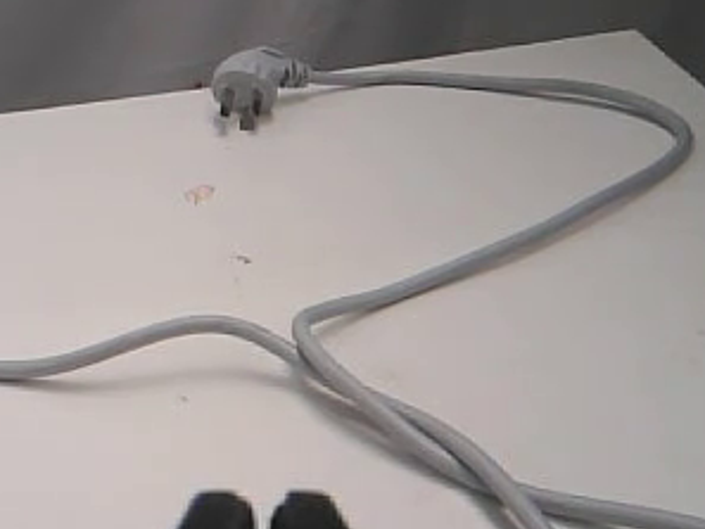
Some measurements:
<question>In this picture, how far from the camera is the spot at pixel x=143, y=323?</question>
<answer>47 centimeters.</answer>
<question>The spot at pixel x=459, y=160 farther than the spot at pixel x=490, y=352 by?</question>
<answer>14 centimeters.</answer>
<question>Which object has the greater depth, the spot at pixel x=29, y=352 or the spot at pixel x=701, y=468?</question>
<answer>The spot at pixel x=29, y=352.</answer>
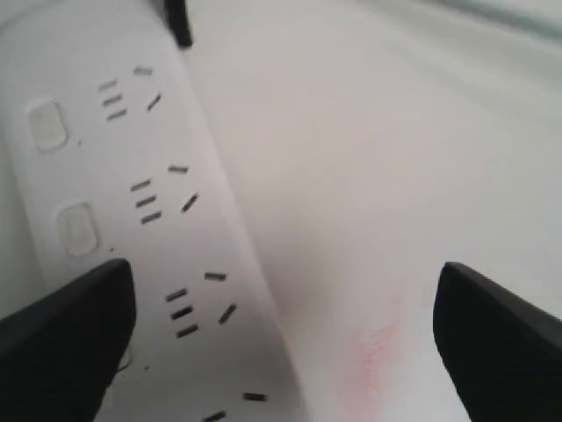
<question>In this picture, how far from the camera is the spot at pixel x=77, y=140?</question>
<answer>16 centimeters.</answer>
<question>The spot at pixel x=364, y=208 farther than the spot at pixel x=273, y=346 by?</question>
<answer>5 centimeters.</answer>
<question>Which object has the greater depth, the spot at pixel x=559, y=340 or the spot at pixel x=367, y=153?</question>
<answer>The spot at pixel x=367, y=153.</answer>
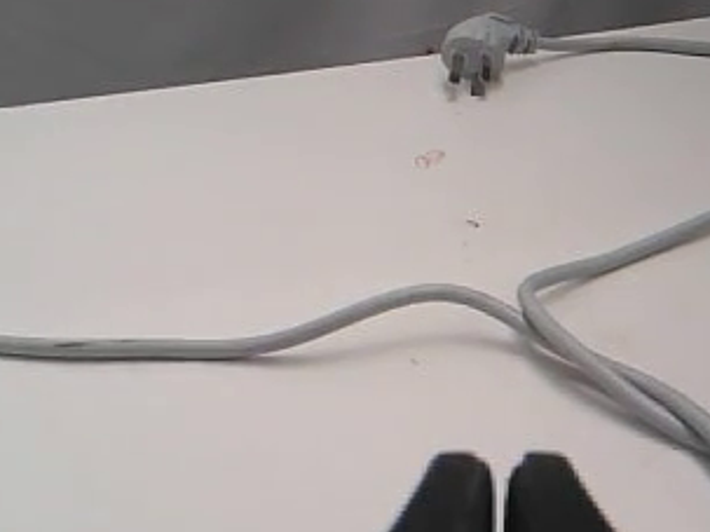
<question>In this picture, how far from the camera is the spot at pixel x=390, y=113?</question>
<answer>62 centimeters.</answer>
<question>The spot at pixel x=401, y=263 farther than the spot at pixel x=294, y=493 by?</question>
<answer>11 centimeters.</answer>
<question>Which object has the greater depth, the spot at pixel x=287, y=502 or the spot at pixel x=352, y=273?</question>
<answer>The spot at pixel x=352, y=273.</answer>
